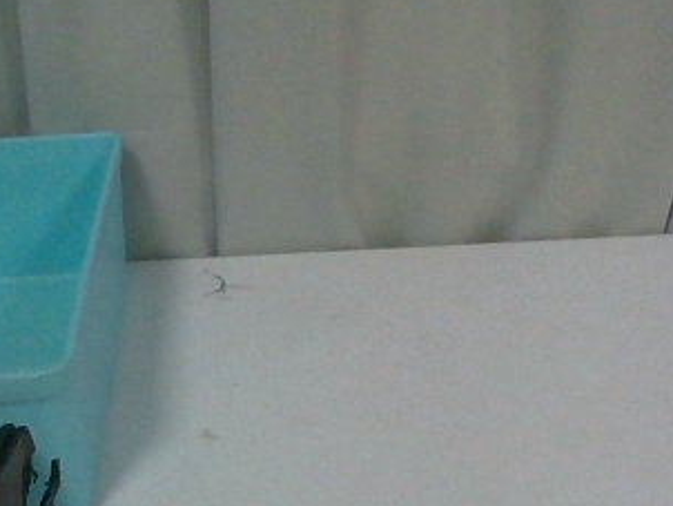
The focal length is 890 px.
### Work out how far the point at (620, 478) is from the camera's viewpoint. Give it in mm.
462 millimeters

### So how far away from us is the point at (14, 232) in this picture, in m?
0.573 meters

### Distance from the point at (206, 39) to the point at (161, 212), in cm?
12.8 centimeters

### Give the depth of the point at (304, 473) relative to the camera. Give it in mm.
458 millimeters

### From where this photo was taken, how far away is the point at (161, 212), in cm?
60.1 centimeters

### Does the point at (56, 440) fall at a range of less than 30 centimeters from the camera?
no

